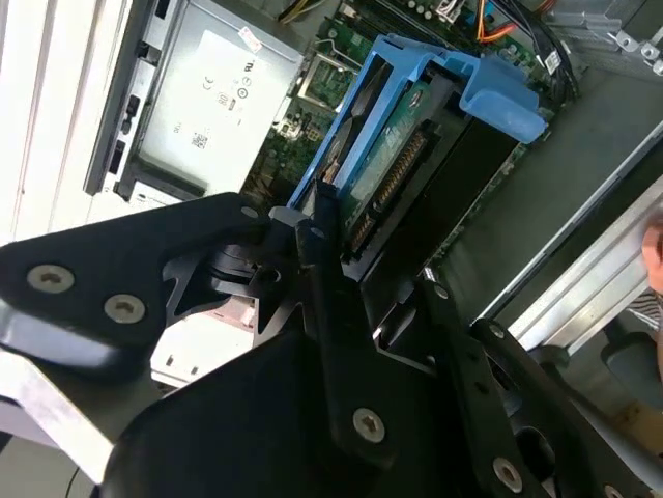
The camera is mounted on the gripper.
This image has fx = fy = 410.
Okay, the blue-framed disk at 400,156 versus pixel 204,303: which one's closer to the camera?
pixel 204,303

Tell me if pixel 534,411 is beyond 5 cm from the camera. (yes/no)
Yes

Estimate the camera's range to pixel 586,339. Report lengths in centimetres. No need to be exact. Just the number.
61

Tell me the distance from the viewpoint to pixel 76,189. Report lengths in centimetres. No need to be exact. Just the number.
48

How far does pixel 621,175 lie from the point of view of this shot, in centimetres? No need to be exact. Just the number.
29

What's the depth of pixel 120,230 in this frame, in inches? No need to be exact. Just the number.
3

